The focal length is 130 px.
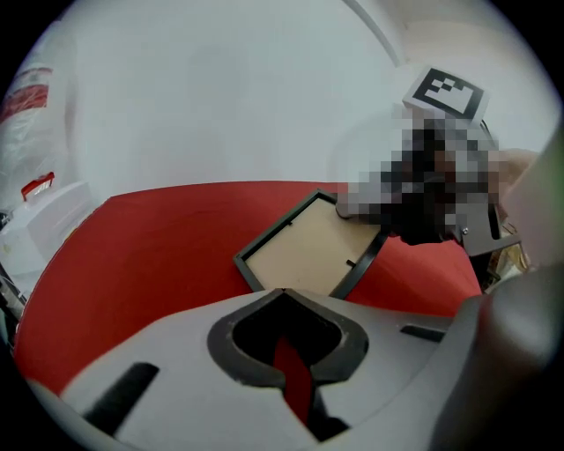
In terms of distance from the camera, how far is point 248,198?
1.116 ft

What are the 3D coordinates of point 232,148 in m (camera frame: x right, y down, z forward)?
(-0.185, -0.285, 0.434)

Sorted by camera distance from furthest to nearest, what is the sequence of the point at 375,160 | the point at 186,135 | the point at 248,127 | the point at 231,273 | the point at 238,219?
the point at 375,160 → the point at 248,127 → the point at 186,135 → the point at 238,219 → the point at 231,273

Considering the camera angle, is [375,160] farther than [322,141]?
Yes

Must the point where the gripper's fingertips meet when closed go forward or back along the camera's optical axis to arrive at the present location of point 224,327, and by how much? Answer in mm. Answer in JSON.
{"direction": "back", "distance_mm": 55}

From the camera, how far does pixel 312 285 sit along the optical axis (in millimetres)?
117

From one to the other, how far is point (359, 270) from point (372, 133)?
3.803ft

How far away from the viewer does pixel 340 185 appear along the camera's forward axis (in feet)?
2.522

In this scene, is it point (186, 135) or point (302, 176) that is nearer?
point (186, 135)

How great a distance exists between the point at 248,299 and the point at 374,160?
1343 mm

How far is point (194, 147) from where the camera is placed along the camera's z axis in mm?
365

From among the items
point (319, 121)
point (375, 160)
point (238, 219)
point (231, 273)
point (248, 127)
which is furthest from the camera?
point (375, 160)

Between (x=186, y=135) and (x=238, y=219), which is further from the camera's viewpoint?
(x=186, y=135)

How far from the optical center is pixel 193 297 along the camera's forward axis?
0.341 feet

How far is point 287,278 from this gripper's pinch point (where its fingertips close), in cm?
1.7

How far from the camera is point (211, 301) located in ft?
0.346

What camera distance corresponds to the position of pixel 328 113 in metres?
0.537

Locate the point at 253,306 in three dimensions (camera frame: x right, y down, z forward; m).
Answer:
(-0.019, 0.053, 0.078)

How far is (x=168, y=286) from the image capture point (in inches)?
4.12

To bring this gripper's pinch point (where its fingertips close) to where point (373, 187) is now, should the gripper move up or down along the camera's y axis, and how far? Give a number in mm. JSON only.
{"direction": "up", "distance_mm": 88}

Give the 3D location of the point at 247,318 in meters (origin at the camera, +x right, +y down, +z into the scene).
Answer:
(-0.020, 0.054, 0.067)

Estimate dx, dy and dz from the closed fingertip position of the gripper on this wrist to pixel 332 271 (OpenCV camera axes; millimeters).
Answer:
(40, -9, 10)

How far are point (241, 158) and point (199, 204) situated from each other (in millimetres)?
296

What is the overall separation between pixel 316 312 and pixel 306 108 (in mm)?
714

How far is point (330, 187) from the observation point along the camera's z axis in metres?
0.659

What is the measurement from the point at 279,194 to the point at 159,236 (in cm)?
33.1

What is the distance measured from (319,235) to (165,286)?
174 mm
